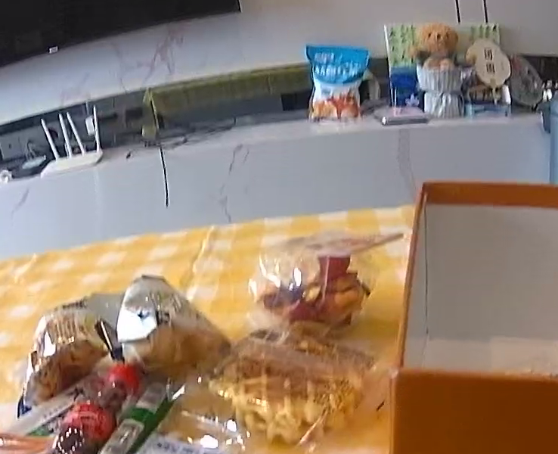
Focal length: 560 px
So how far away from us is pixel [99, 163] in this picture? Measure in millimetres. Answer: 1723
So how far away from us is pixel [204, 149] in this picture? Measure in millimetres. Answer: 1666
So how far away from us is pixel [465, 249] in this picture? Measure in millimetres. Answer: 365
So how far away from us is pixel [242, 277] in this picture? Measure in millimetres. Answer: 535
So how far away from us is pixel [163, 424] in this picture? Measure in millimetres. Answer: 318
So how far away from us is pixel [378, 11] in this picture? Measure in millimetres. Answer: 1759
